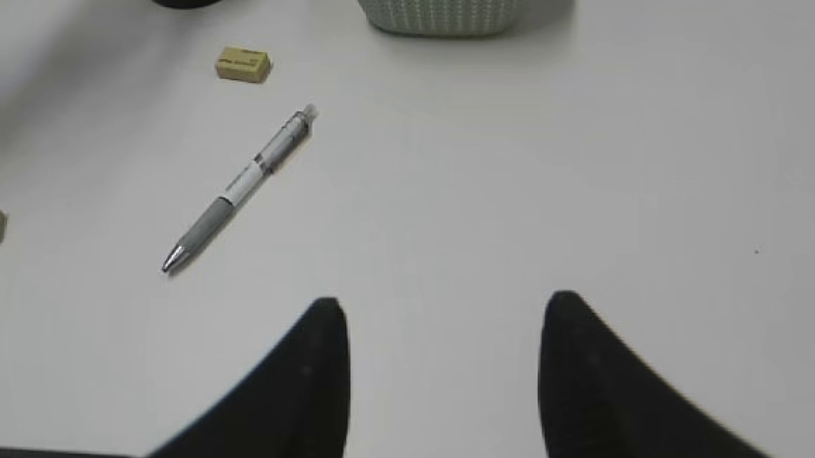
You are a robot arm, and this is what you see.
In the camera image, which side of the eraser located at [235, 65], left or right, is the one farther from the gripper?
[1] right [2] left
2
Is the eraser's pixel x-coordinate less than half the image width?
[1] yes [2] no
1
